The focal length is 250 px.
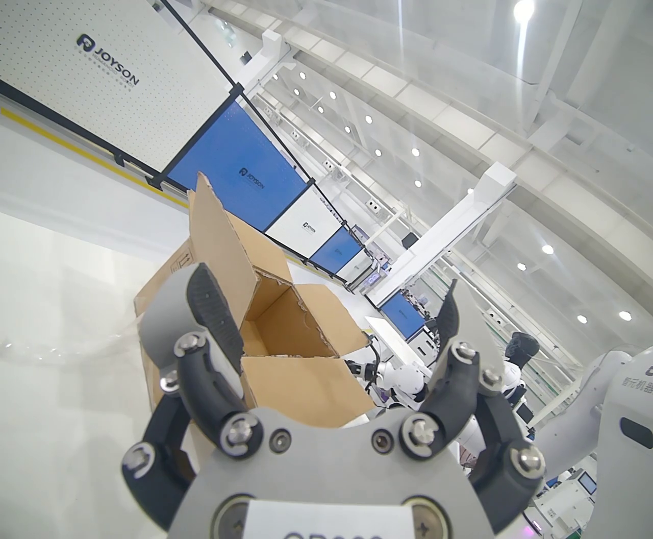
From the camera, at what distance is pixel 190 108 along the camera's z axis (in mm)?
1944

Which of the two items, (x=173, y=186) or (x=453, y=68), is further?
(x=453, y=68)

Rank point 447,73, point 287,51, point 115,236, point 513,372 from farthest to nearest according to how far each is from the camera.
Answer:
point 287,51 → point 447,73 → point 513,372 → point 115,236

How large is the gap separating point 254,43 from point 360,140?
5.977 meters

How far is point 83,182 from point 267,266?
1.739 meters

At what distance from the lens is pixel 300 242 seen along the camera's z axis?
4337mm

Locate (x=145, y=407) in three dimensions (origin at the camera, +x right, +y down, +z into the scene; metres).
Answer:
(-0.255, 0.187, 0.314)

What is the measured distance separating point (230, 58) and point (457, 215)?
34.588 ft

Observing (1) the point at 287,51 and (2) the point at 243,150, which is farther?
(1) the point at 287,51

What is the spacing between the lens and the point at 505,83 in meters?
6.756

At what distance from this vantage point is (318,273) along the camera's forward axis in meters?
5.280

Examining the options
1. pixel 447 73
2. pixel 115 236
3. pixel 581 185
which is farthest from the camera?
pixel 447 73

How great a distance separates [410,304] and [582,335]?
20.599 feet

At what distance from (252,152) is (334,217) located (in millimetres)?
2053

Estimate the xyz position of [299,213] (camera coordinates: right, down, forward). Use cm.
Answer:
(-51.1, -86.9, 374.1)

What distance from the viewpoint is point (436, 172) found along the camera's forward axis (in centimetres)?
902.9

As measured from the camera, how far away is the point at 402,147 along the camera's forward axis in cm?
936.9

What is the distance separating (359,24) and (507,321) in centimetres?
1214.6

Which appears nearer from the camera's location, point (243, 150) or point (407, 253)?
point (243, 150)

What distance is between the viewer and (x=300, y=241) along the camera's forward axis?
4337mm

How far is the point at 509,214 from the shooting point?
7.964 metres

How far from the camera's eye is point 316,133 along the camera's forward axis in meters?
9.960

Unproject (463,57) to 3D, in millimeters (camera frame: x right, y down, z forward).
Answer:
(3989, -6487, 6972)
